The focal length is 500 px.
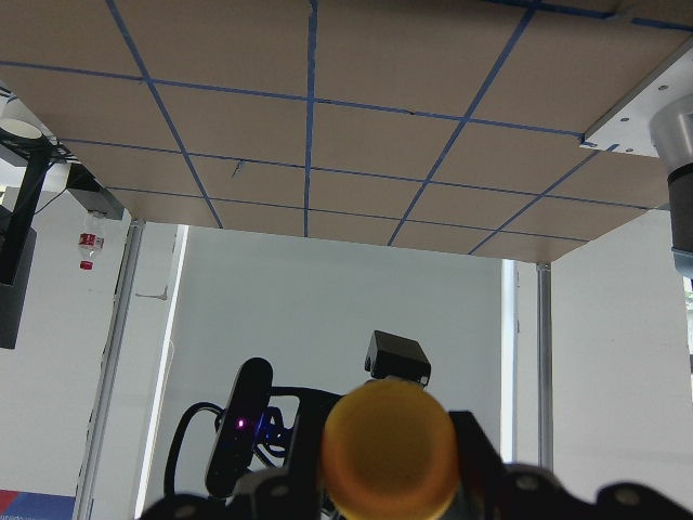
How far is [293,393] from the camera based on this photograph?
1.104 ft

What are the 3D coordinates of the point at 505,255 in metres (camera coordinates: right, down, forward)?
(0.452, -0.014, 1.456)

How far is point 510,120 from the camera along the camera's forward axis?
2.524 ft

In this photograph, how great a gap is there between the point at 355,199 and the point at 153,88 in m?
0.498

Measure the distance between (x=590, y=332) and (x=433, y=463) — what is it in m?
2.635

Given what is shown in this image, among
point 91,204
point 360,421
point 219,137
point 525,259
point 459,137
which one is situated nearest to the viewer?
point 360,421

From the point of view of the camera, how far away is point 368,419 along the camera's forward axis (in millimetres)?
137

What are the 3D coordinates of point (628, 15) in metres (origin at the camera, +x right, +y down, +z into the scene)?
(0.306, -0.268, 0.548)

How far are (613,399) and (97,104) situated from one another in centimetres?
249.8

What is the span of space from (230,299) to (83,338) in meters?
0.690

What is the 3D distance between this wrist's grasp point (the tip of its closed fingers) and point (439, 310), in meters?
2.345

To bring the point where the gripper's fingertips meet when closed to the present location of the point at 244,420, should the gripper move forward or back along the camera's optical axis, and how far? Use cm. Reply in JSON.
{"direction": "forward", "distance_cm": 16.3}

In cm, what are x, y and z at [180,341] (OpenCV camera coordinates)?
(-80.5, 39.0, 240.6)

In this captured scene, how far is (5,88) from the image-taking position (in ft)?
2.874

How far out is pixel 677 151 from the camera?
0.673 meters

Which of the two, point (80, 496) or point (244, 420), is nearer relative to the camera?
point (244, 420)

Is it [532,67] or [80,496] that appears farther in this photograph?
[80,496]

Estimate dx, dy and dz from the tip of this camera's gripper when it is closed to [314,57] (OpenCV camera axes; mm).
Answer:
(-57, -323, 502)

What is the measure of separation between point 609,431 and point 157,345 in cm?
218.9

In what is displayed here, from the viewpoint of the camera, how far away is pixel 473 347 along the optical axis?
2.434 metres

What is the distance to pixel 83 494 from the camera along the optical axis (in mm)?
1213

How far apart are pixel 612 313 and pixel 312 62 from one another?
2328 millimetres

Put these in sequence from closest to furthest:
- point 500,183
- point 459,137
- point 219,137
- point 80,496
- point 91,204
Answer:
point 459,137
point 219,137
point 500,183
point 80,496
point 91,204

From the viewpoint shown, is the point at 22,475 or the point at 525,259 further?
the point at 22,475

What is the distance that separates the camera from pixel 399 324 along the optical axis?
8.017 feet

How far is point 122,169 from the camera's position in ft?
3.503

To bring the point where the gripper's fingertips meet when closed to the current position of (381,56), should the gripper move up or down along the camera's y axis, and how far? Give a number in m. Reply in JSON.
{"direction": "up", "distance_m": 0.320}
